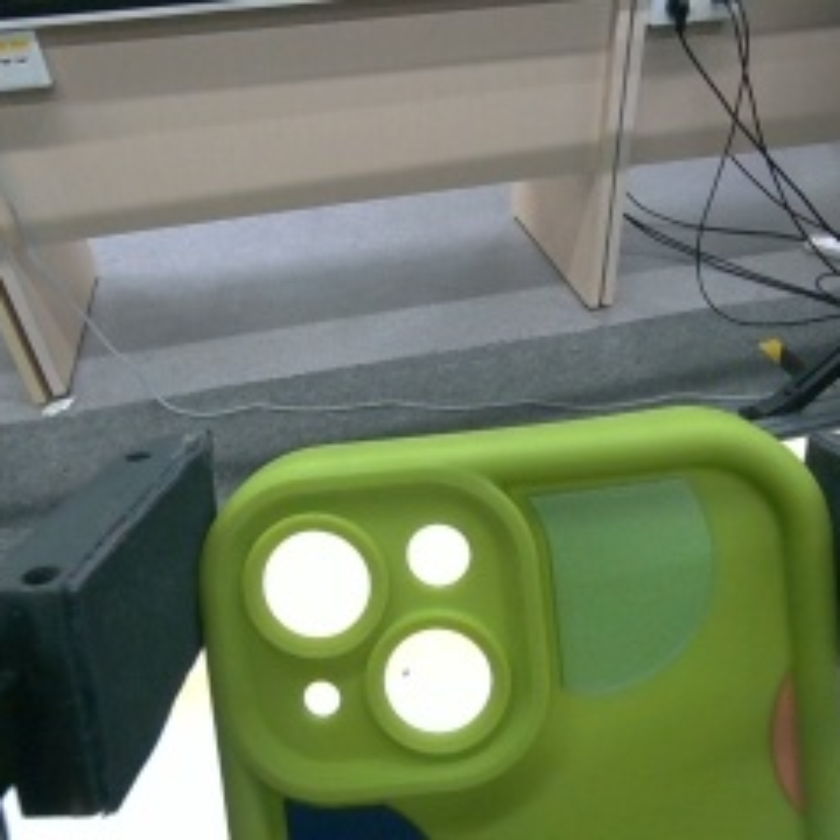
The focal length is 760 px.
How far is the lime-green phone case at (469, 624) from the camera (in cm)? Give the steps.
Physical size ≈ 7.4 cm
Edges: (204, 624), (834, 624)
Apparent size = 834 − 204 = 630 px
Distance from the camera = focal length × physical size ÷ apparent size = 760 × 7.4 ÷ 630 = 8.9 cm
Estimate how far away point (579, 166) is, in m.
1.564
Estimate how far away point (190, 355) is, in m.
1.702
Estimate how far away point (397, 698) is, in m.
0.087
